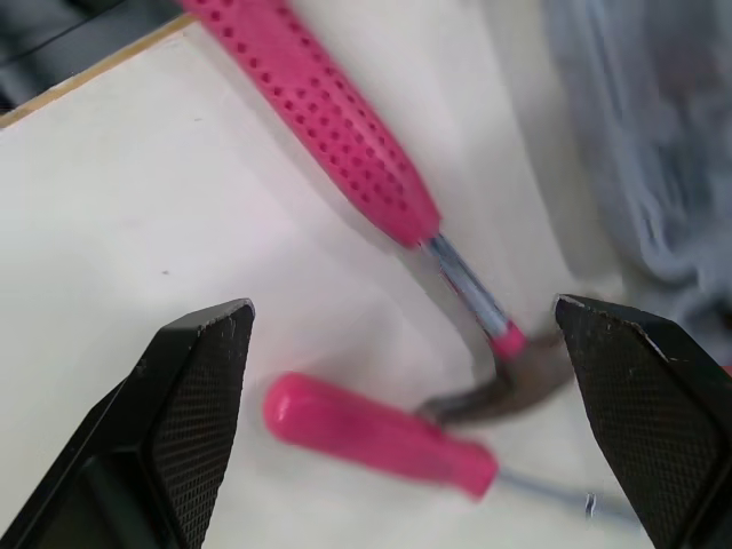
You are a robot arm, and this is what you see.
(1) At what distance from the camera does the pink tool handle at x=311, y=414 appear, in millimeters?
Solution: Approx. 129 mm.
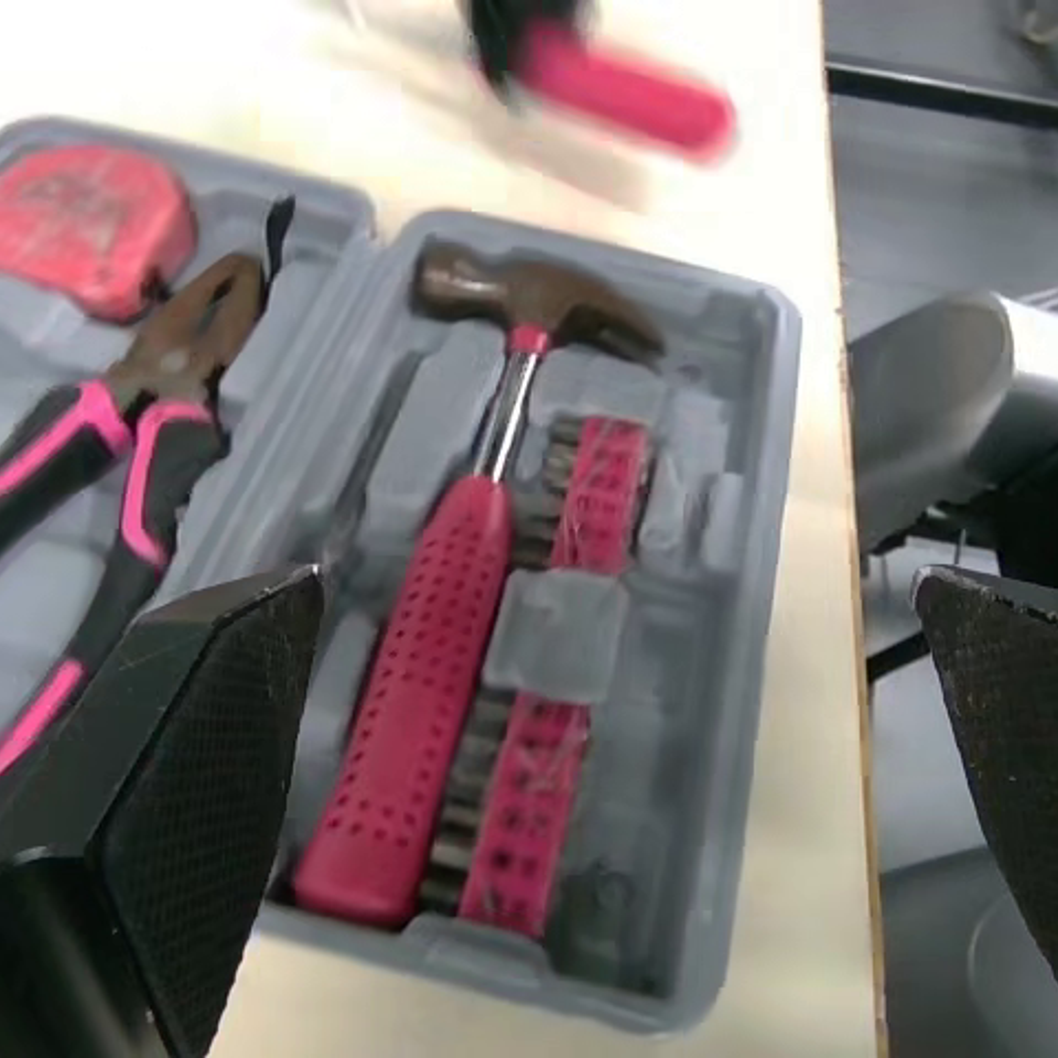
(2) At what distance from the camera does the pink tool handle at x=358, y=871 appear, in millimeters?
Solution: Approx. 159 mm.
